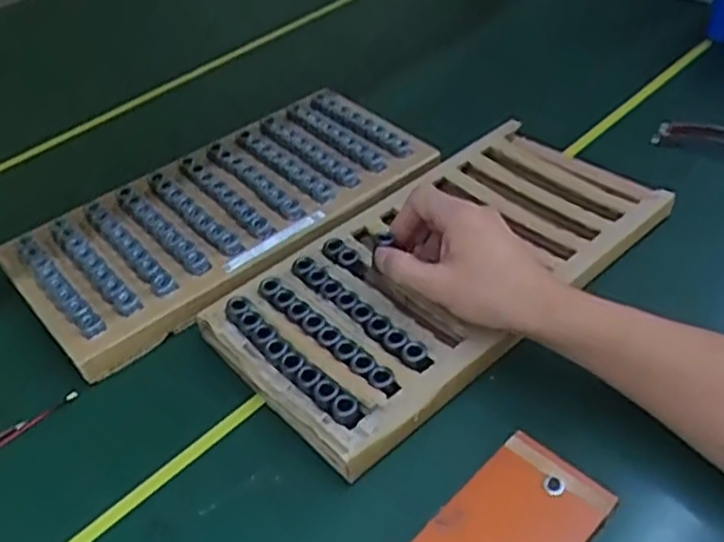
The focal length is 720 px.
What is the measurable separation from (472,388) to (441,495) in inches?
2.99

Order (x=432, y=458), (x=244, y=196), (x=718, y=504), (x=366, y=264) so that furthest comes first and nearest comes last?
1. (x=244, y=196)
2. (x=366, y=264)
3. (x=432, y=458)
4. (x=718, y=504)

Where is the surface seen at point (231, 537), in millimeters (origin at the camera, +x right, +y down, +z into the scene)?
(-79, 161, 436)

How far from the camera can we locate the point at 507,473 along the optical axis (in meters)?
0.438

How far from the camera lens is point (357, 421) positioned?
462 millimetres

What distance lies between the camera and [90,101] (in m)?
1.275

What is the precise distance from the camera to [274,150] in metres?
0.691

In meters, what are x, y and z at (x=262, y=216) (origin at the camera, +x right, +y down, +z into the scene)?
(-0.084, -0.046, 0.612)

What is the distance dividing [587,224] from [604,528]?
25.8cm

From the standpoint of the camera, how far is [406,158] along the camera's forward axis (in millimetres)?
665

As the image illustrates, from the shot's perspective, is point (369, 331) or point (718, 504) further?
point (369, 331)

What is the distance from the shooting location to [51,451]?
0.497 metres

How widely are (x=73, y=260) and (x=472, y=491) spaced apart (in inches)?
14.72

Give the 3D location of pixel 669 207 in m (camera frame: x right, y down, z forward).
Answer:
(0.253, -0.052, 0.594)

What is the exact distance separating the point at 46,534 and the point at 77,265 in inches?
8.80

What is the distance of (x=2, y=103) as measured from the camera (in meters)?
1.297

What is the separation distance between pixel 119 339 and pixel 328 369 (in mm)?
165

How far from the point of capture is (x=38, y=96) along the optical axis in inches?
50.82

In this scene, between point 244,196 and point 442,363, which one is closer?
point 442,363

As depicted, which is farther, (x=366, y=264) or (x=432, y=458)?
(x=366, y=264)

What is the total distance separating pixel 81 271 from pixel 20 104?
857 millimetres

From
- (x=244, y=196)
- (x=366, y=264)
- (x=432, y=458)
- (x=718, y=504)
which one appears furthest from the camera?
(x=244, y=196)

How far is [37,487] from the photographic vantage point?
1.569 ft
